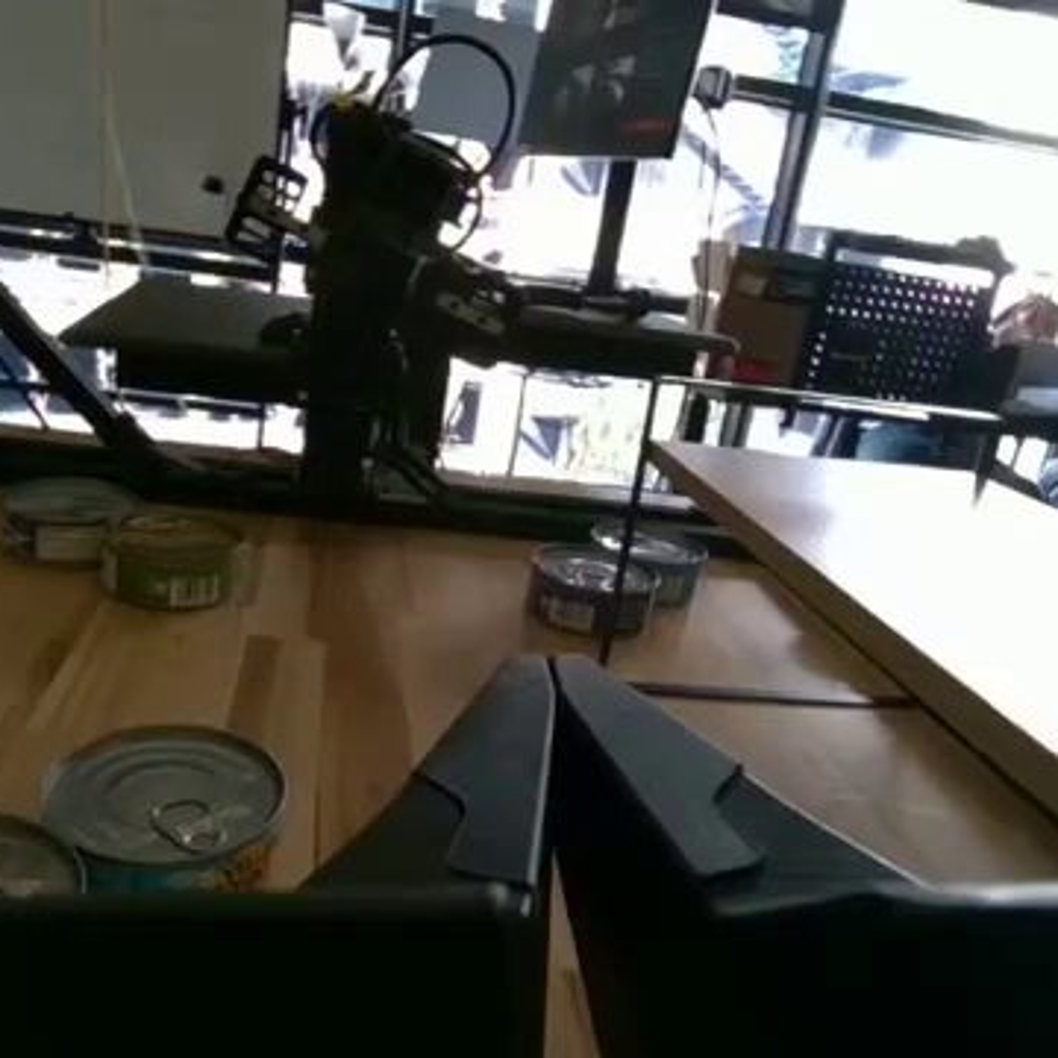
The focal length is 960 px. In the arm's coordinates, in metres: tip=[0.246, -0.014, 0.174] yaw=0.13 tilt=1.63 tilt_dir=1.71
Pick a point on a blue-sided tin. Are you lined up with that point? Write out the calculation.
Blue-sided tin: at (166, 797)
Spot straight below the gripper: below the image
Error right in the image ≈ -0.096 m
Error up in the image ≈ 0.196 m
Image right, in the arm's axes = (cos(yaw), sin(yaw)) = (cos(0.13), sin(0.13)) = (0.992, 0.130)
Image up, in the arm's axes = (-sin(yaw), cos(yaw)) = (-0.130, 0.992)
Move = error right * image right + error up * image up = -0.096 * (0.992, 0.130) + 0.196 * (-0.130, 0.992) = (-0.121, 0.182) m
Target = tip + move = (0.246, -0.014) + (-0.121, 0.182) = (0.125, 0.168) m
Distance to move = sqrt((-0.121)^2 + 0.182^2) = 0.219 m
Lined up (within 0.02 m)? 0.219 >= 0.02, so no
